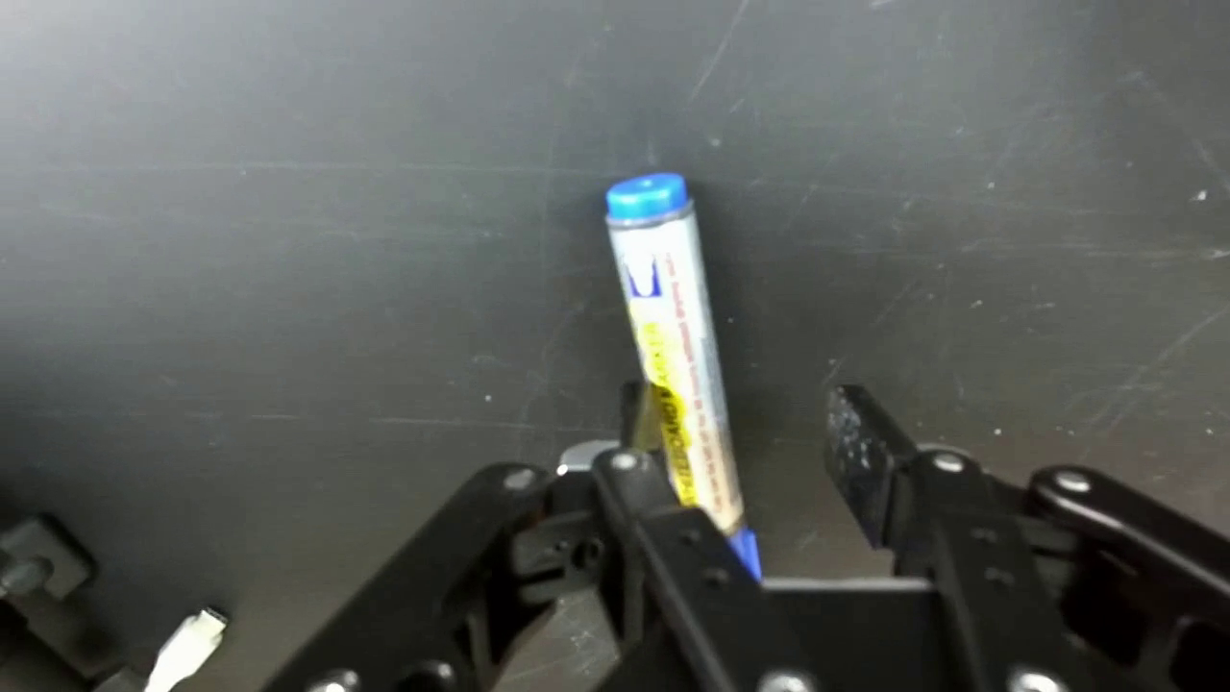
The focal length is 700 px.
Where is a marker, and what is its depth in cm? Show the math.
Pixel: (678, 356)
Endpoints: (641, 366), (718, 353)
Size in pixels = √((718 - 641)² + (366 - 353)²) = 78 px
Physical size ≈ 1.8 cm
Depth = focal length × physical size / size in pixels = 700 × 1.8 / 78 = 16.2 cm
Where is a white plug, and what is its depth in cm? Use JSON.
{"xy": [187, 650], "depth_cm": 21.1}
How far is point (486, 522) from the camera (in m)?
0.11
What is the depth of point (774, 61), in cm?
15.0
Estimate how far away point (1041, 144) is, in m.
0.16
